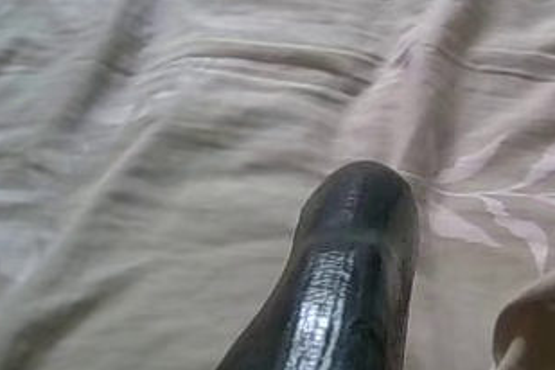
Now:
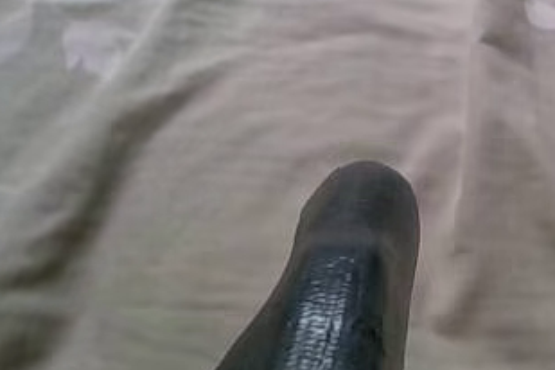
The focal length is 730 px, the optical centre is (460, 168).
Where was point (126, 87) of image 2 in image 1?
[35, 294]
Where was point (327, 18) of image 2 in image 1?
[241, 224]
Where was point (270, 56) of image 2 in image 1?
[181, 262]
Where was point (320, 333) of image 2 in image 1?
on the gripper
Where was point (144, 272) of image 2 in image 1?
out of view
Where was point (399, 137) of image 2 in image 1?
hidden
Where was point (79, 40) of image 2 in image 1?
out of view
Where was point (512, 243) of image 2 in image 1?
out of view
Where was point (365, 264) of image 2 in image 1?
on the gripper
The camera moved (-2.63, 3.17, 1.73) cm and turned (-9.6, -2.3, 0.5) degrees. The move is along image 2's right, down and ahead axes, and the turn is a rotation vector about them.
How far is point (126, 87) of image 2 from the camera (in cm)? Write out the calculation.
Match in image 1: (35, 294)
Lens distortion: small
Without the rotation = (35, 294) rotated by (9.6, 2.3, -0.5) degrees = (80, 172)
Shift in y = 172 − 87 = 85 px
Pixels from centre = 172 − 168 = 4 px
Depth = (focal length × move down − pixels from centre × move ahead) / shift = (730 × 3.17 − 4 × 1.73) / 85 = (2314.1 − 6.92) / 85 = 2307.18 / 85 = 27.1 cm
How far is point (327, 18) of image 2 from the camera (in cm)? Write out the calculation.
Match in image 1: (241, 224)
Lens distortion: small
Without the rotation = (241, 224) rotated by (9.6, 2.3, -0.5) degrees = (272, 103)
Shift in y = 103 − 18 = 85 px
Pixels from centre = 103 − 168 = -65 px
Depth = (focal length × move down − pixels from centre × move ahead) / shift = (730 × 3.17 − (-65) × 1.73) / 85 = (2314.1 − (-112.45)) / 85 = 2426.55 / 85 = 28.5 cm
